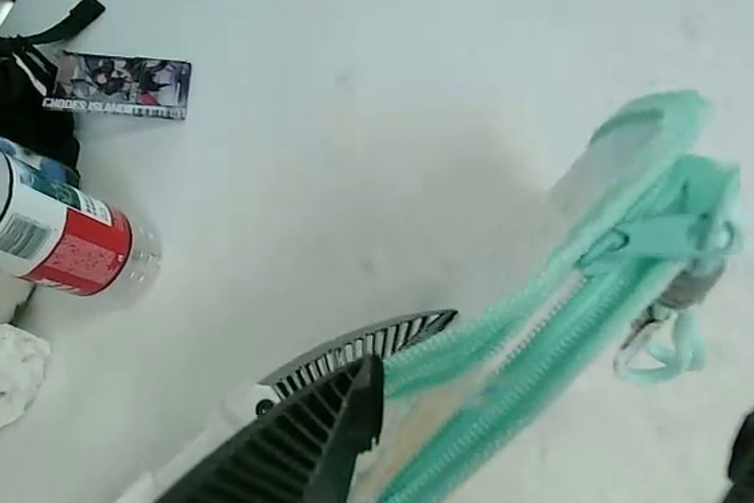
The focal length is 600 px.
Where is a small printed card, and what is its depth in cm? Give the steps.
Position in the image: (120, 84)
Edges: (56, 80), (189, 91)
Size in the image = sqrt((189 - 56)^2 + (91 - 80)^2) = 133 px
Actual size: about 9.3 cm
Depth = focal length * actual size / size in the image = 600 * 9.3 / 133 = 42.0 cm
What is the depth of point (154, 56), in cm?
47.7
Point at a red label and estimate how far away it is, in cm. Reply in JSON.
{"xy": [87, 251], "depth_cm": 35.8}
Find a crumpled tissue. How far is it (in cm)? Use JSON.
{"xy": [6, 364], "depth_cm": 40.8}
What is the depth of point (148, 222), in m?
0.437
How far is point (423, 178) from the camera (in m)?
0.382
